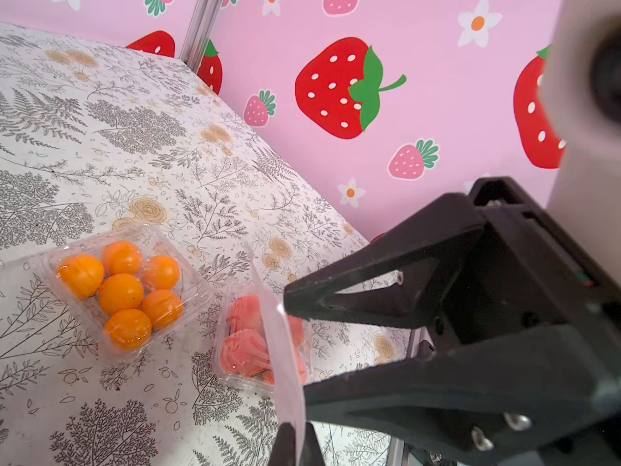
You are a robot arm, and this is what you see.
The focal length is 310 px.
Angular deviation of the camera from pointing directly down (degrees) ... 62
